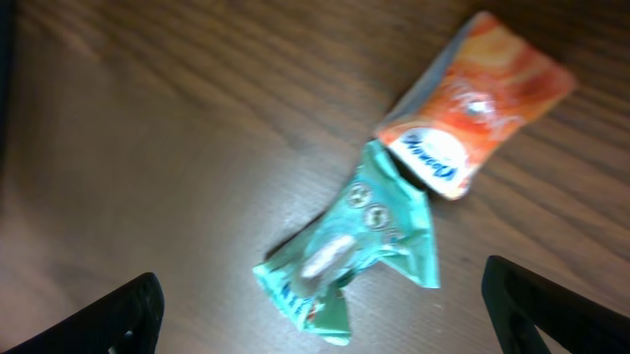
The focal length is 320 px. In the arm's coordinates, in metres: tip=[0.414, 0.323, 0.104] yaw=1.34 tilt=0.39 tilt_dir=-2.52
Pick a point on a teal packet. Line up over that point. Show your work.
Teal packet: at (372, 229)
Going straight down, the gripper lands at: (355, 220)
Offset right in the image ~ 0.009 m
Offset up in the image ~ -0.003 m
Image right, in the arm's axes = (cos(yaw), sin(yaw)) = (cos(1.34), sin(1.34)) = (0.229, 0.973)
Image up, in the arm's axes = (-sin(yaw), cos(yaw)) = (-0.973, 0.229)
Move = offset right * image right + offset up * image up = 0.009 * (0.229, 0.973) + (-0.003) * (-0.973, 0.229) = (0.005, 0.008) m
Target = tip + move = (0.414, 0.323) + (0.005, 0.008) = (0.419, 0.331) m
Distance to move = sqrt(0.005**2 + 0.008**2) = 0.009 m
Lined up to begin with (within 0.02 m)? 0.009 < 0.02, so yes
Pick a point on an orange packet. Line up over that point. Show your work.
Orange packet: at (490, 85)
Going straight down, the gripper lands at: (355, 220)
Offset right in the image ~ 0.056 m
Offset up in the image ~ 0.066 m
Image right, in the arm's axes = (cos(yaw), sin(yaw)) = (cos(1.34), sin(1.34)) = (0.229, 0.973)
Image up, in the arm's axes = (-sin(yaw), cos(yaw)) = (-0.973, 0.229)
Move = offset right * image right + offset up * image up = 0.056 * (0.229, 0.973) + 0.066 * (-0.973, 0.229) = (-0.051, 0.070) m
Target = tip + move = (0.414, 0.323) + (-0.051, 0.070) = (0.363, 0.393) m
Distance to move = sqrt((-0.051)**2 + 0.070**2) = 0.087 m
Lined up to begin with (within 0.02 m)? 0.087 >= 0.02, so no
